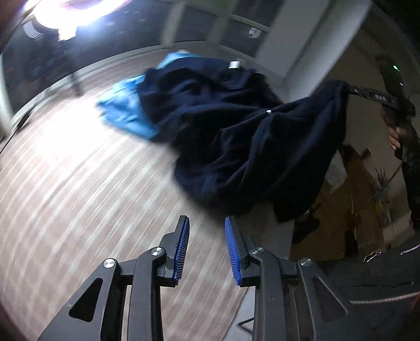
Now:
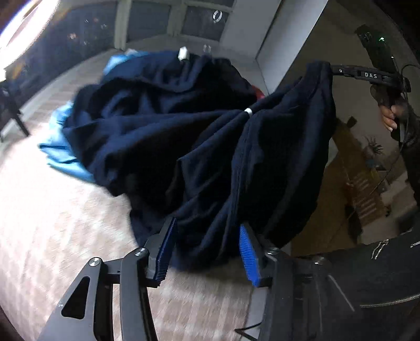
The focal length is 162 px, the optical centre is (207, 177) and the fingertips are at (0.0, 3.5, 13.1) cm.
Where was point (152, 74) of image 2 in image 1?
[211, 73]
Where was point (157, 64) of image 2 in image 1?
[215, 66]
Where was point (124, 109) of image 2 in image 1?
[190, 91]
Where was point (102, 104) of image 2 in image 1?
[172, 83]
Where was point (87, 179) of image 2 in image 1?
[143, 135]
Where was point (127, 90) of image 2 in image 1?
[194, 79]
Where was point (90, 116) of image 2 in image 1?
[161, 90]
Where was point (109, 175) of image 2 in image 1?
[180, 126]
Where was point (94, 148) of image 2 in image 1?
[167, 109]
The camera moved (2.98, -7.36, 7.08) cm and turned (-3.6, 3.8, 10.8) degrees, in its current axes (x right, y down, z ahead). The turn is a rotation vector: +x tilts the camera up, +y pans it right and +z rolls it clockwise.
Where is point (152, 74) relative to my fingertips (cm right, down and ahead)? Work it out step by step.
In image 1: (211, 73)
Lens distortion: too large to triangulate
Depth by eye ≈ 19.4 cm
Right of the camera ≈ -8.2 cm
Down from the camera ≈ -15.3 cm
Offset = (right, down, depth) − fingertips = (-8.2, -15.3, 19.4) − (0.0, 3.5, 13.1) = (-8.2, -18.8, 6.3) cm
If I closed now, would that point be between the fingertips? no
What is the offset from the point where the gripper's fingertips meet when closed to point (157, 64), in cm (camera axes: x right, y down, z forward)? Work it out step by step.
In image 1: (215, 66)
Lens distortion: too large to triangulate
Depth by eye ≈ 20.1 cm
Right of the camera ≈ -8.0 cm
Down from the camera ≈ -18.0 cm
Offset = (right, down, depth) − fingertips = (-8.0, -18.0, 20.1) − (0.0, 3.5, 13.1) = (-8.0, -21.5, 7.0) cm
If I closed now, would that point be between the fingertips? no
